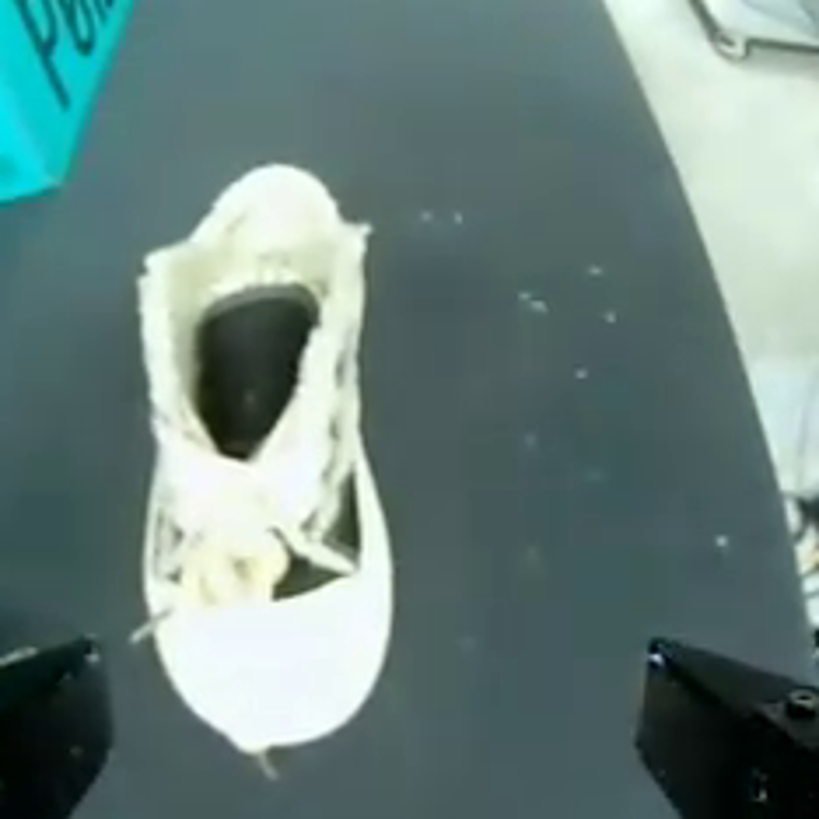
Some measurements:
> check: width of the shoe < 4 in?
Yes.
